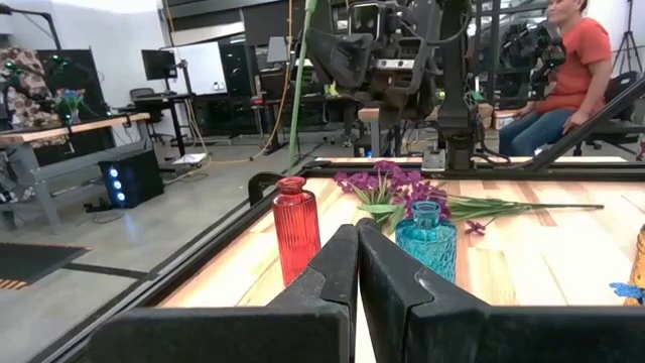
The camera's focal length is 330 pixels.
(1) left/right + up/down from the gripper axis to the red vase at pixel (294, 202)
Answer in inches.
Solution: 1.8 in left, 3.5 in down
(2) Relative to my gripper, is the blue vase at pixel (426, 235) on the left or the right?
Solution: right
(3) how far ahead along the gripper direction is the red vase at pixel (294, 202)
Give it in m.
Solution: 0.244 m
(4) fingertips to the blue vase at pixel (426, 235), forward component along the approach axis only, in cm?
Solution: 19.5 cm
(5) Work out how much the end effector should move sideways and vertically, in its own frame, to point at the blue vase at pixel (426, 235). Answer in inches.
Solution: 3.6 in right, 4.1 in down
